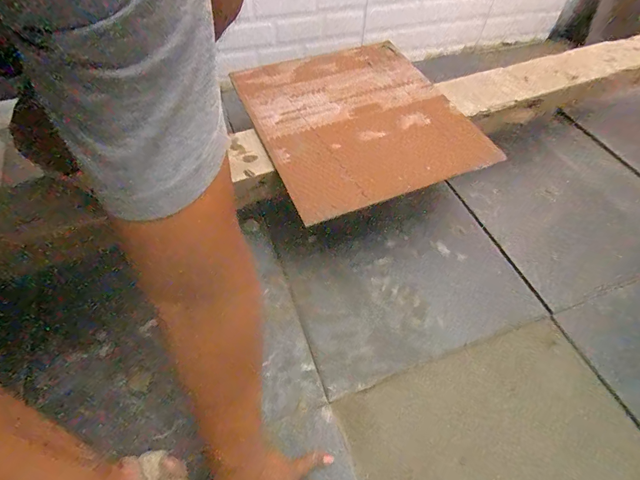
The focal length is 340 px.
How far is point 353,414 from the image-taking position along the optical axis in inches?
18.40

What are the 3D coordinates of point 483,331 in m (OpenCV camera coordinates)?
(0.254, 0.143, 0.530)

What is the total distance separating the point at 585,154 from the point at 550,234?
187 mm

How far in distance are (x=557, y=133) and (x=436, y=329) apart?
0.585m

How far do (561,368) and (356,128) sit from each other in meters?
0.484

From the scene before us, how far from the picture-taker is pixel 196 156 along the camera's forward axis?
192 millimetres

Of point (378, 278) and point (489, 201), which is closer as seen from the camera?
point (378, 278)

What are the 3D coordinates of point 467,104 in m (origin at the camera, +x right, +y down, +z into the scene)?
(0.266, -0.244, 0.615)

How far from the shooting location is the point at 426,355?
1.668 feet

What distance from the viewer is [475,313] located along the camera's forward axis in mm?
546

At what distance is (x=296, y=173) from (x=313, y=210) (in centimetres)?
7.6

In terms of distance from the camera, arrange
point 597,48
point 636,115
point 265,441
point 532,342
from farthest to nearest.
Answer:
1. point 636,115
2. point 597,48
3. point 532,342
4. point 265,441

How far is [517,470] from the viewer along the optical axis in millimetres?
435

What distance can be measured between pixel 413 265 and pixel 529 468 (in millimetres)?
311

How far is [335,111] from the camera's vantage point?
1.979 feet

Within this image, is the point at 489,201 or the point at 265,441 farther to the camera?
the point at 489,201

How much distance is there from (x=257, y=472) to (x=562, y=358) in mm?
459

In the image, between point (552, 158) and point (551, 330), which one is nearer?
point (551, 330)

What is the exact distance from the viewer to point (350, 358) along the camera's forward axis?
1.687 feet

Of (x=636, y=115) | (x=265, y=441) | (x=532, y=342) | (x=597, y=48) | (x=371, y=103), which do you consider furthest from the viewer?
(x=636, y=115)

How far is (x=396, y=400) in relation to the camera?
1.574 ft

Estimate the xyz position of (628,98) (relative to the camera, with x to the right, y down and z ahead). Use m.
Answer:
(0.729, -0.336, 0.809)

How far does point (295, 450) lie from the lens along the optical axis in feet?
1.383
